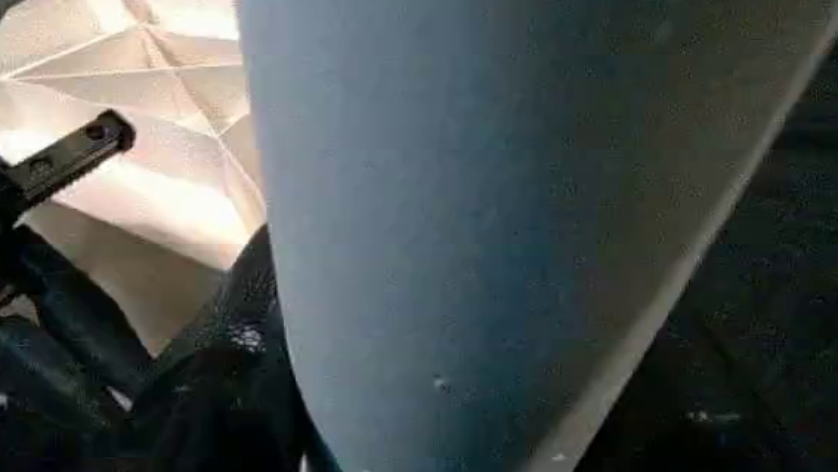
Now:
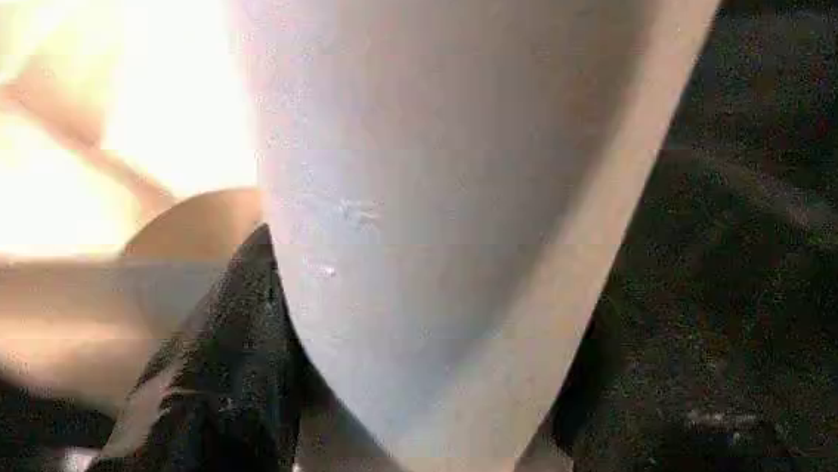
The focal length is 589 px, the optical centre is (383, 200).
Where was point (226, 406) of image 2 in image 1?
on the gripper
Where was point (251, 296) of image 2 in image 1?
on the gripper
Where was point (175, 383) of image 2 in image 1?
on the gripper
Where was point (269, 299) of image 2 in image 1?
on the gripper
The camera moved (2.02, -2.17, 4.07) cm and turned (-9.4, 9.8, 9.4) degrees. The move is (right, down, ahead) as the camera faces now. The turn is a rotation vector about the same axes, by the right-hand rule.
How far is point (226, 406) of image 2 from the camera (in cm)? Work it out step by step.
Match in image 1: it moves with the camera, so can't triangulate
Depth ≈ 6.3 cm
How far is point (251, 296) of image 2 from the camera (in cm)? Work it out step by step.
Match in image 1: it moves with the camera, so can't triangulate
Depth ≈ 7.7 cm
